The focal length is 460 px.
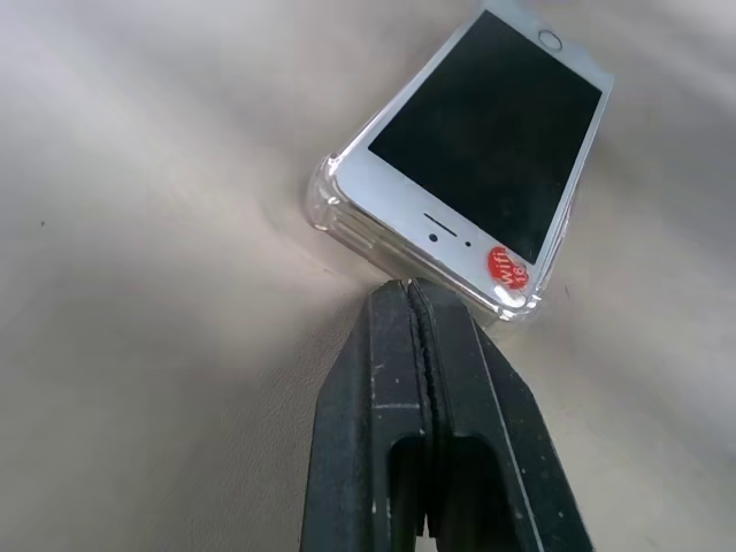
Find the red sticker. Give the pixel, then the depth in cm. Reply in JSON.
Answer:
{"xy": [506, 268], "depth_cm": 10.7}

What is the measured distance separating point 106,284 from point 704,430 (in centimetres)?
13.8

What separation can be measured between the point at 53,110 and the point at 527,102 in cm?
12.5

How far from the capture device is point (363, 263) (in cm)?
10.9

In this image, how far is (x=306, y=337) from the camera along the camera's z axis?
0.094 meters

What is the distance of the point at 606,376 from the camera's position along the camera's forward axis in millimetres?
109

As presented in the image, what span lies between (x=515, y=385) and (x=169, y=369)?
0.200 feet

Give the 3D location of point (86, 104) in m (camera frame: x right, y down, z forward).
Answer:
(-0.065, -0.040, 0.104)

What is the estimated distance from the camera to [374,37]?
14.7 cm

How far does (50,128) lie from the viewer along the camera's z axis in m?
0.099

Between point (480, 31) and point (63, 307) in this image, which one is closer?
point (63, 307)

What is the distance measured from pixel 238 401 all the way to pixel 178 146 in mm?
62

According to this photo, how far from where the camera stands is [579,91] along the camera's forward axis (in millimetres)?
145

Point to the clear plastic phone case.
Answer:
(324, 204)

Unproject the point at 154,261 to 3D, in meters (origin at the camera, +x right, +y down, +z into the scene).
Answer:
(-0.044, -0.003, 0.093)

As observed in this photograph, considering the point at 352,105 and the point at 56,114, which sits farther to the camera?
the point at 352,105

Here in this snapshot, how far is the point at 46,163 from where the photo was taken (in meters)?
0.095

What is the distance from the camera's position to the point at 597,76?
152 mm

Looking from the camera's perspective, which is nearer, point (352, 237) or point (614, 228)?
point (352, 237)
